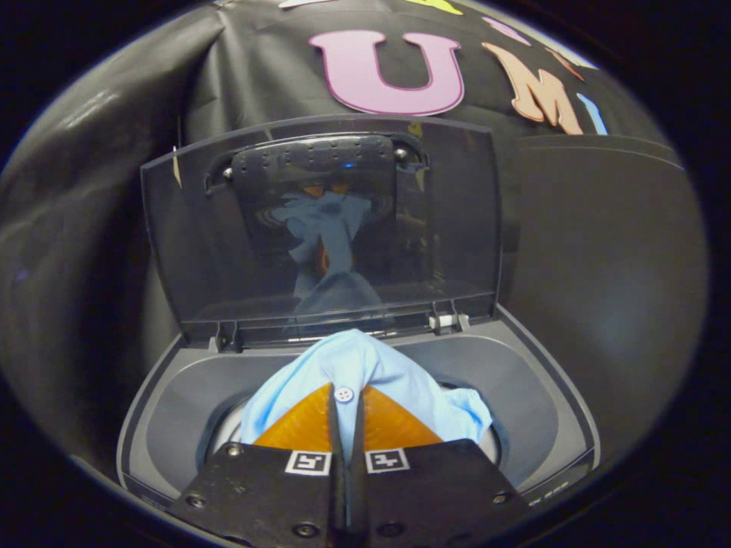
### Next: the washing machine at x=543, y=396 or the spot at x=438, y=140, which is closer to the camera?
the washing machine at x=543, y=396

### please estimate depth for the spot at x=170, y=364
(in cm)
18.6 cm

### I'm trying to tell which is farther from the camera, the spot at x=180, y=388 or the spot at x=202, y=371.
the spot at x=202, y=371

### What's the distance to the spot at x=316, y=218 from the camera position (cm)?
19.4 cm

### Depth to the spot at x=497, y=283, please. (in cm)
24.4 cm

